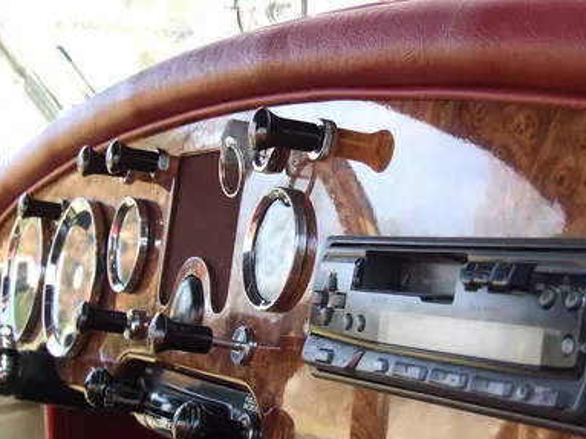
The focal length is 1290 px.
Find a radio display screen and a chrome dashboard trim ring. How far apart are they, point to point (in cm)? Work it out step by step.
Radio display screen: pixel (464, 337), depth ~ 51.2 cm
Chrome dashboard trim ring: pixel (52, 273), depth ~ 90.8 cm
Difference in the image plane ~ 24.7 cm
Depth difference = 90.8 - 51.2 = 39.6 cm
Distance = sqrt(difference in the image plane**2 + depth difference**2) = sqrt(24.7**2 + 39.6**2) = 46.7 cm
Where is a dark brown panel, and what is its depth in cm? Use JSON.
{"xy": [201, 225], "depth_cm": 73.8}
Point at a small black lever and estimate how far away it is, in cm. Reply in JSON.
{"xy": [285, 132], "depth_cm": 60.5}
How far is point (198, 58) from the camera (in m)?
0.697
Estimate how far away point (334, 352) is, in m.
0.568
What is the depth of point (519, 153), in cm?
52.2
